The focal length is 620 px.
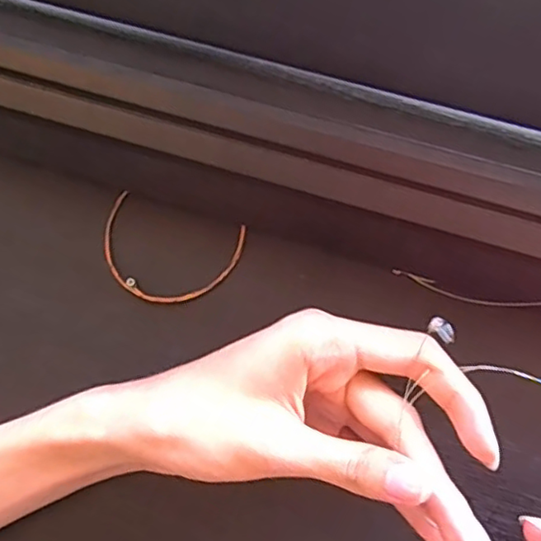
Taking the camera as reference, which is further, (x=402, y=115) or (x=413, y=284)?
(x=413, y=284)

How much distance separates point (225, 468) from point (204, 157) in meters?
0.136

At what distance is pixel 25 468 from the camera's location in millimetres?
250

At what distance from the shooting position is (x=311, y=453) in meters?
0.230

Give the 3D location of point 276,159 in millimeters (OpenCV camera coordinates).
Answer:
(3, -48, 268)

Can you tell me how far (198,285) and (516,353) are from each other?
0.158m

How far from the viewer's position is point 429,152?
24.9 centimetres

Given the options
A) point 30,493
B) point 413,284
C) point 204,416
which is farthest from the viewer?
point 413,284

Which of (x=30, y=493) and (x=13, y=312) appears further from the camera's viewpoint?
(x=13, y=312)

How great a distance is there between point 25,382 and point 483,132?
251 millimetres

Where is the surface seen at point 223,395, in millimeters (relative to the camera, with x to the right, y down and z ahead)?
(-18, 48, 237)

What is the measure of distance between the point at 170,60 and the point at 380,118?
0.095 meters

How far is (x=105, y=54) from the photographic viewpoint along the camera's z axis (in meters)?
0.277

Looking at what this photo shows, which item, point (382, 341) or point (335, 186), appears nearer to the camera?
point (382, 341)

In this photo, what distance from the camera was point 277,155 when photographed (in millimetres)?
266

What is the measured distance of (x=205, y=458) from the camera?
0.763 ft

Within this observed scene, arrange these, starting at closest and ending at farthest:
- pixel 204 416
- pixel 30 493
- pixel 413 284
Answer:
pixel 204 416 < pixel 30 493 < pixel 413 284

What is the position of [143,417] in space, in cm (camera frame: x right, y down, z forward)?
(-4.9, 5.8, 24.0)

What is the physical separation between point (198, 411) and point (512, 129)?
0.572 feet

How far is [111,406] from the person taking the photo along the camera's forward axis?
246 mm

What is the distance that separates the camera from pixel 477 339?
29.9 centimetres

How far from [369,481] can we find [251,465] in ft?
0.146

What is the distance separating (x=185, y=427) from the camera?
0.233 m
